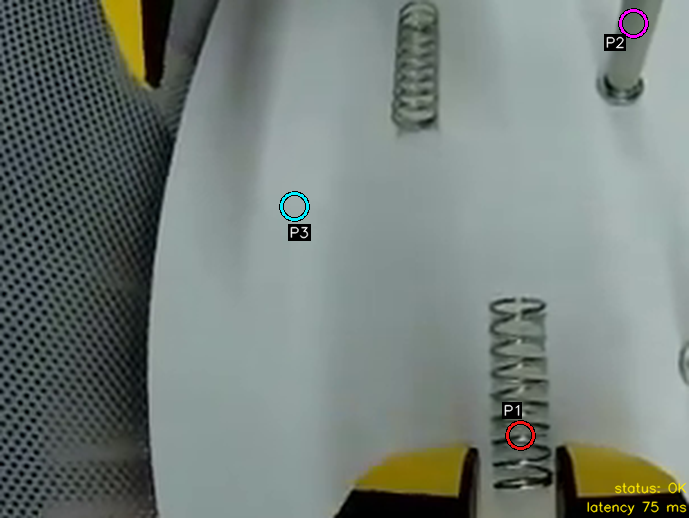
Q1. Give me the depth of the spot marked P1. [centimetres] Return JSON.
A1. {"result_cm": 11.6}

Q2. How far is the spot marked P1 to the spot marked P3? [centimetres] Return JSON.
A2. {"result_cm": 10.4}

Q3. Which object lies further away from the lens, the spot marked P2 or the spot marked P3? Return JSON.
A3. {"result": "spot marked P3"}

